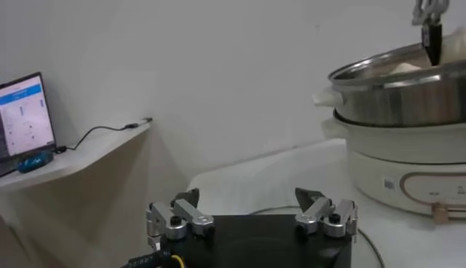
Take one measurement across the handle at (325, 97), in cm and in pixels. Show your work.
Physical span ~ 4.5 cm
Endpoints: (313, 101), (340, 94)
Apparent span = sqrt((340 - 313)**2 + (101 - 94)**2) = 28 px
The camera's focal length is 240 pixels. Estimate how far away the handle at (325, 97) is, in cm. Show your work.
Depth = focal length * physical span / apparent span = 240 * 4.5 / 28 = 38.6 cm
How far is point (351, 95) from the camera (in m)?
0.370
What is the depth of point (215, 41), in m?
0.680
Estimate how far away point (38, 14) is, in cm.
70.0
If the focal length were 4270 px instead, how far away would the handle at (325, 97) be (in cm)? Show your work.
Depth = focal length * physical span / apparent span = 4270 * 4.5 / 28 = 686.2 cm
